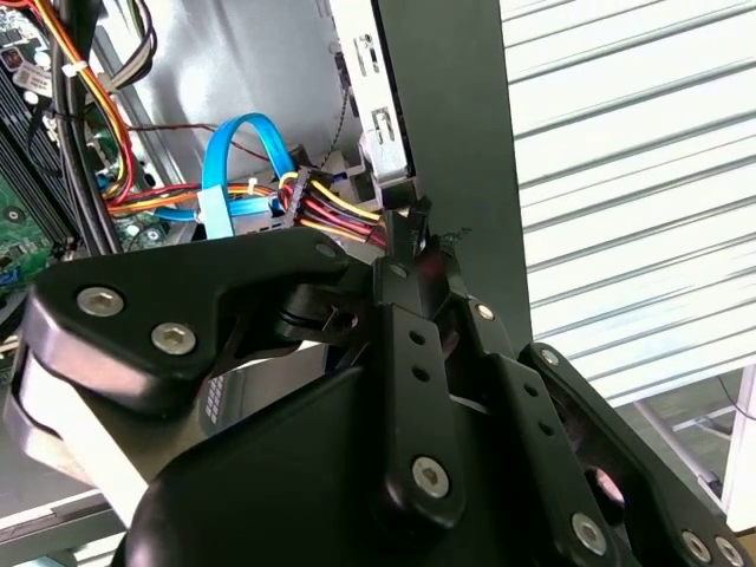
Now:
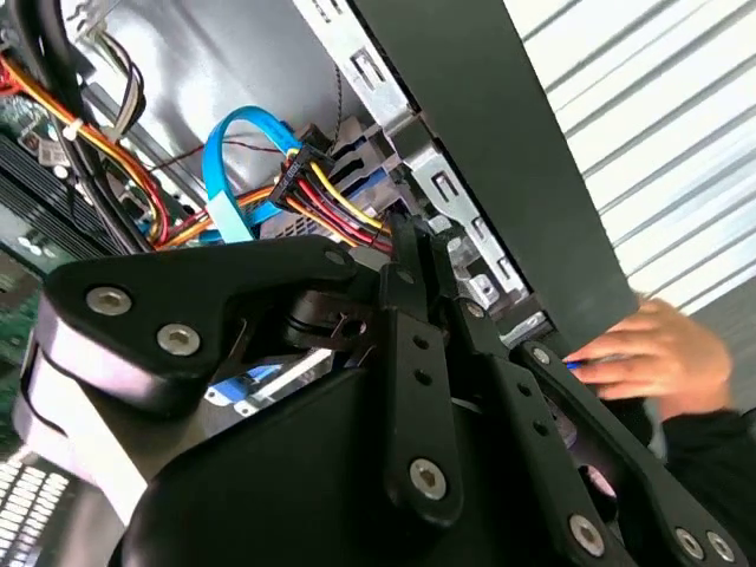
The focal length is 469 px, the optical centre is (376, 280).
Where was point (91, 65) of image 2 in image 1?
[105, 9]
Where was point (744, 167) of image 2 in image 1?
[647, 308]
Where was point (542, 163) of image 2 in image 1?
[499, 254]
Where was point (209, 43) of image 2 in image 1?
[230, 36]
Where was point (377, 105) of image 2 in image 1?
[379, 158]
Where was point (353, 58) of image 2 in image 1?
[374, 113]
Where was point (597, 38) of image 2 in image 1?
[565, 161]
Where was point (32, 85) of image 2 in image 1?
[48, 12]
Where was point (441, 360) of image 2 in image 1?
on the gripper
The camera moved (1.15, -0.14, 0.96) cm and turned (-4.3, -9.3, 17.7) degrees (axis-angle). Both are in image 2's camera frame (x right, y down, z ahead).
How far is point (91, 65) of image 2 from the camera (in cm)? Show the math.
In image 1: (105, 9)
Lens distortion: small
Corrected for the turn = (105, 9) rotated by (4.3, 9.3, -17.7) degrees = (121, 68)
Disparity in x = 121 - 91 = 30 px
Pixels from centre = 121 - 376 = -255 px
Depth = (focal length · move right - pixels from centre · move ahead) / disparity = (469 · 1.15 - (-255) · 0.96) / 30 = (539.35 - (-244.8)) / 30 = 784.15 / 30 = 26.1 cm
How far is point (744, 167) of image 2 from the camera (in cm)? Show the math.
In image 1: (647, 308)
Lens distortion: small
Corrected for the turn = (647, 308) rotated by (4.3, 9.3, -17.7) degrees = (750, 168)
Disparity in x = 750 - 744 = 6 px, too small to triangulate
Estimated depth ≈ 38.7 cm
